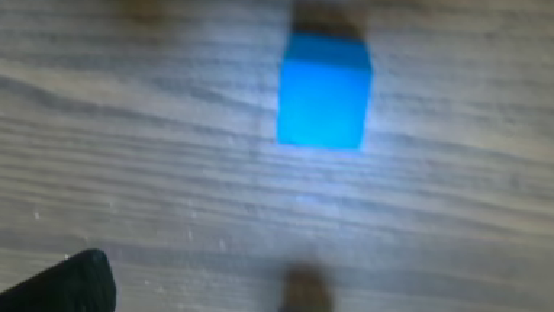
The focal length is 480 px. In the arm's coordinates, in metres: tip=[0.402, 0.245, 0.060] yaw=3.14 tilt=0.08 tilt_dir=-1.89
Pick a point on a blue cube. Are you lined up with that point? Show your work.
Blue cube: at (324, 92)
Spot straight below the gripper: (339, 127)
Error right in the picture: about -0.005 m
Error up in the picture: about 0.022 m
Picture right, in the arm's axes = (cos(yaw), sin(yaw)) = (cos(3.14), sin(3.14)) = (-1.000, 0.002)
Picture up, in the arm's axes = (-sin(yaw), cos(yaw)) = (-0.002, -1.000)
Move = error right * picture right + error up * picture up = -0.005 * (-1.000, 0.002) + 0.022 * (-0.002, -1.000) = (0.005, -0.022) m
Target = tip + move = (0.402, 0.245) + (0.005, -0.022) = (0.407, 0.223) m
Length of the move = sqrt(0.005^2 + (-0.022)^2) = 0.023 m
Lined up (within 0.02 m)? 0.023 >= 0.02, so no
